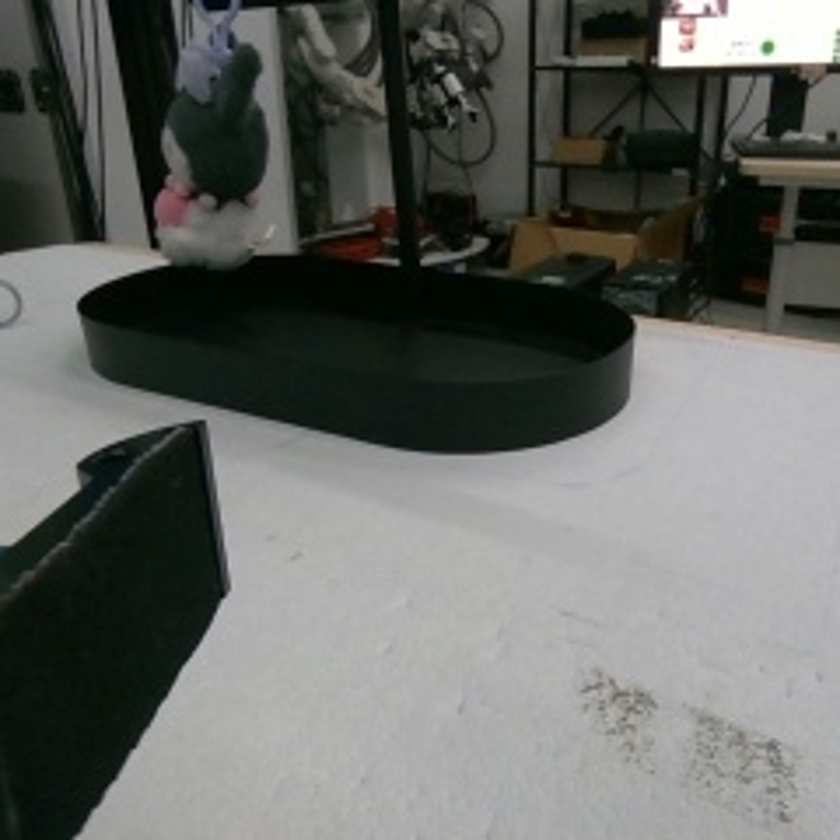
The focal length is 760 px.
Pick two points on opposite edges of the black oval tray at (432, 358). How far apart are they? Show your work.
Actual size ≈ 25.5 cm
Edges: (80, 321), (626, 383)
Size in the image = √((626 − 80)² + (383 − 321)²) = 550 px
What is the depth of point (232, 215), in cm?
41.8
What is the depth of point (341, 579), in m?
0.222
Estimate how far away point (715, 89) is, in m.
3.042
